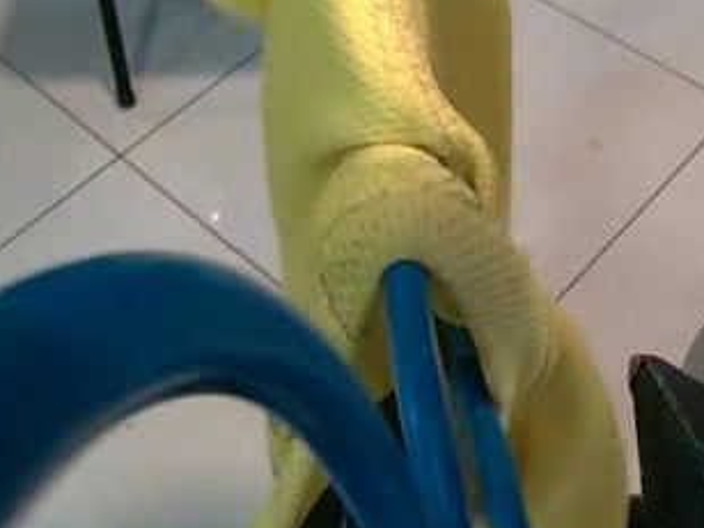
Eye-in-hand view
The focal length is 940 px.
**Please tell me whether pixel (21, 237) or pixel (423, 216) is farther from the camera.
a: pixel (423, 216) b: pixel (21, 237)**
b

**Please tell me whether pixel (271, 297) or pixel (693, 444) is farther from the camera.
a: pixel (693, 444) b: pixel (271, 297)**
a

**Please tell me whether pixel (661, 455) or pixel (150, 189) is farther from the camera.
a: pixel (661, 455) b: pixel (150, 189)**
b

